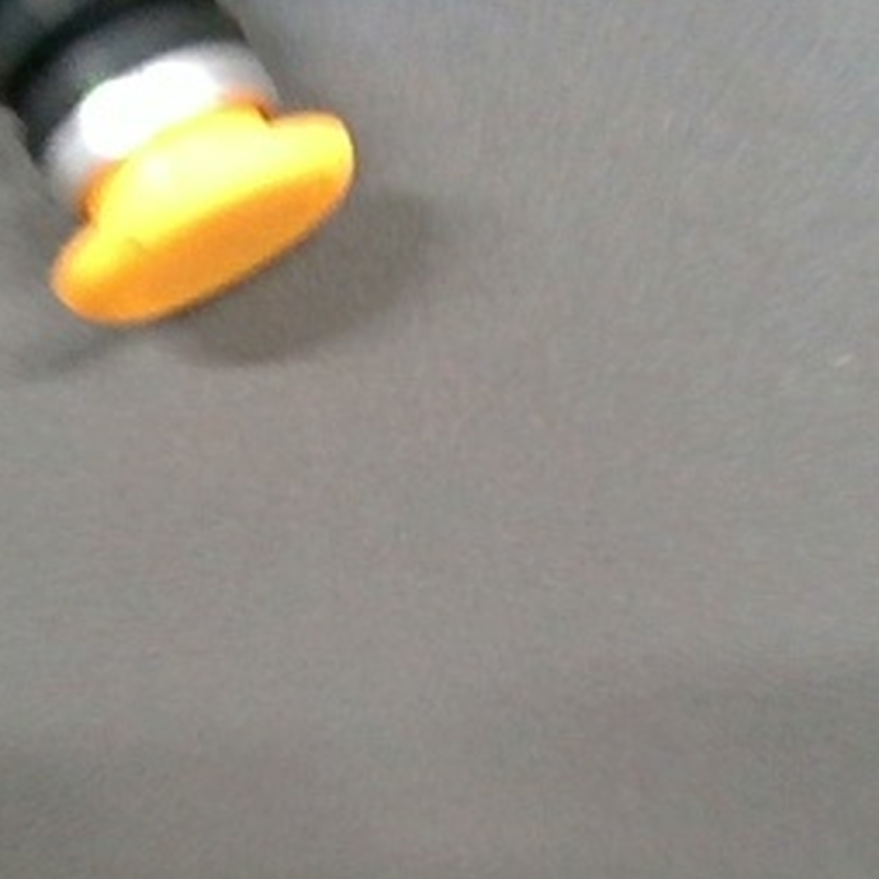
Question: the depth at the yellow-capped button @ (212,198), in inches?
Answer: Roughly 5.7 in.

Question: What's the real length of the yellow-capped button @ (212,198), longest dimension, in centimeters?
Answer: I'd say 3.7 cm.

